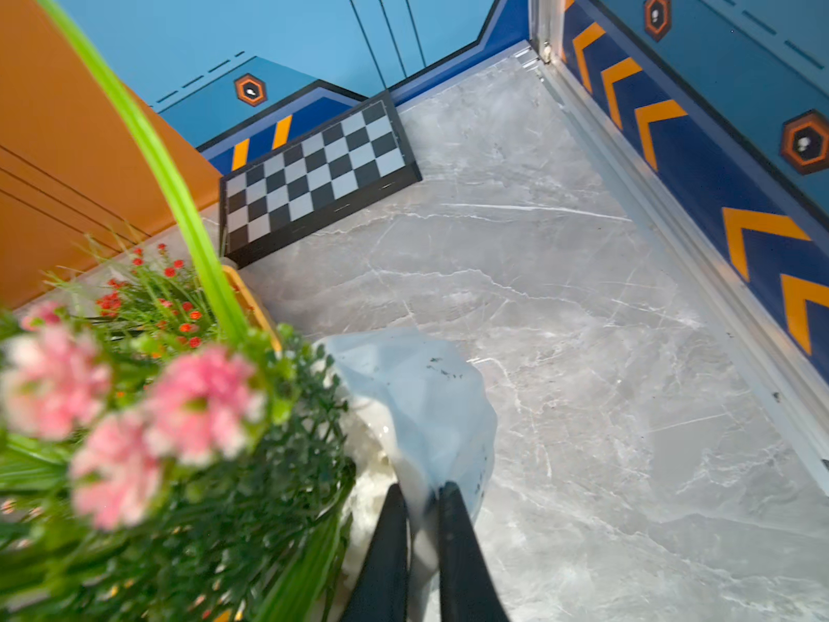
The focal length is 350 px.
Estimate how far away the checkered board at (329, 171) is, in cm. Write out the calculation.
Physical span ≈ 31.2 cm
Endpoints: (221, 224), (404, 135)
Apparent span = sqrt((404 - 221)^2 + (224 - 135)^2) = 203 px
Depth = focal length * physical span / apparent span = 350 * 31.2 / 203 = 53.8 cm
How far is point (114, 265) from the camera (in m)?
0.646
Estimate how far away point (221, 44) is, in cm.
47.4
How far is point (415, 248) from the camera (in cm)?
46.8
